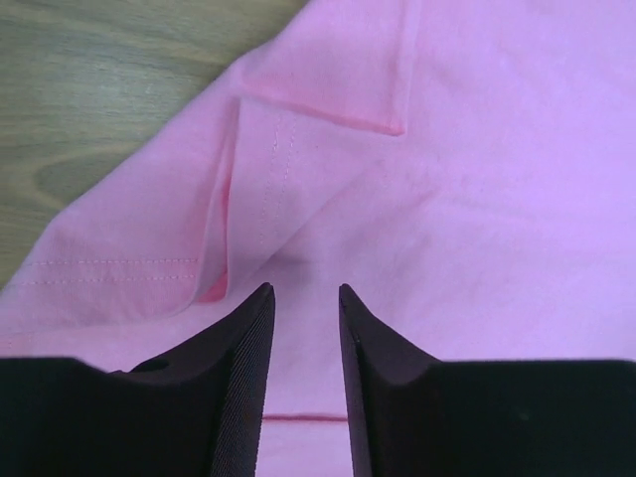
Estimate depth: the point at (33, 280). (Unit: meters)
0.147 meters
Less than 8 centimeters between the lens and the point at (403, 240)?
Nope
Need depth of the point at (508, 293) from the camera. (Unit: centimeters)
19.6 centimeters
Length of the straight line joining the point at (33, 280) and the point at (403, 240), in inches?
5.9 inches
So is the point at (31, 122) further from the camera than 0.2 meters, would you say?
Nope
